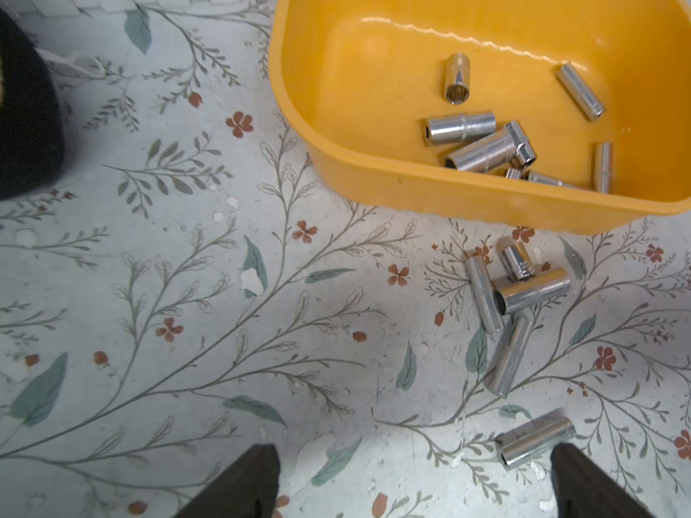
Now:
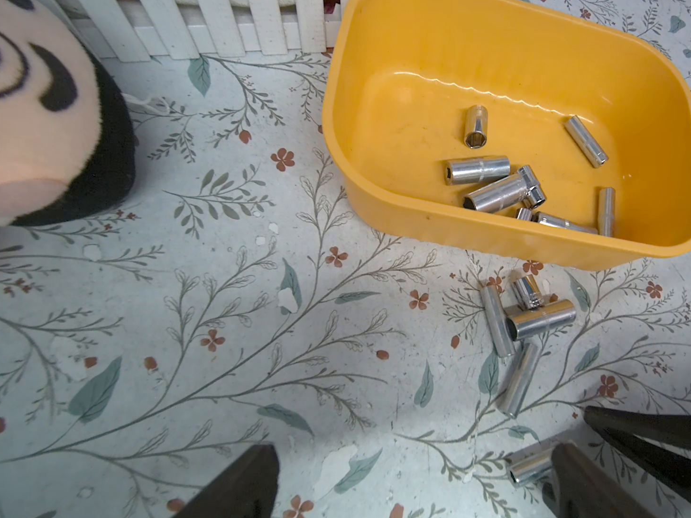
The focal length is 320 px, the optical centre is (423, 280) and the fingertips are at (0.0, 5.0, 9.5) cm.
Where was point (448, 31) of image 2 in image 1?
out of view
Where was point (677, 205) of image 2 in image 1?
[682, 157]
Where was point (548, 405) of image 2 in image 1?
[541, 382]
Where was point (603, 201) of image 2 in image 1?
[599, 157]
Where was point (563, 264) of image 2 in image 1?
[556, 229]
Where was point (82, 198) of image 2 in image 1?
[0, 174]
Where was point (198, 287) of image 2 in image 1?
[149, 272]
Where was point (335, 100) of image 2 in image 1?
[284, 45]
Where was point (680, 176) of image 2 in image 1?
[685, 125]
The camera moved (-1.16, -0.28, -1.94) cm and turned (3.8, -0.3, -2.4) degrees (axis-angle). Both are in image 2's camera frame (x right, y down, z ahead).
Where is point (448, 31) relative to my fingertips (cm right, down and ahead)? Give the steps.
In image 1: out of view, so can't triangulate
Depth by eye ≈ 23.7 cm
Right of the camera ≈ 1.9 cm
Down from the camera ≈ -17.4 cm
From the fingertips = (right, down, depth) − fingertips = (1.9, -17.4, 23.7) − (0.0, 5.0, 9.5) = (1.9, -22.4, 14.2) cm
Is that point where the fingertips would close? no
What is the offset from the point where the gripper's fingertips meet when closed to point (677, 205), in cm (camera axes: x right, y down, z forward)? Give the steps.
In image 1: (682, 157)
Lens distortion: small, but non-square pixels can throw off triangulation
Depth by eye ≈ 22.7 cm
Right of the camera ≈ 18.1 cm
Down from the camera ≈ -5.0 cm
From the fingertips = (right, down, depth) − fingertips = (18.1, -5.0, 22.7) − (0.0, 5.0, 9.5) = (18.1, -10.0, 13.2) cm
Is that point where the fingertips would close? no
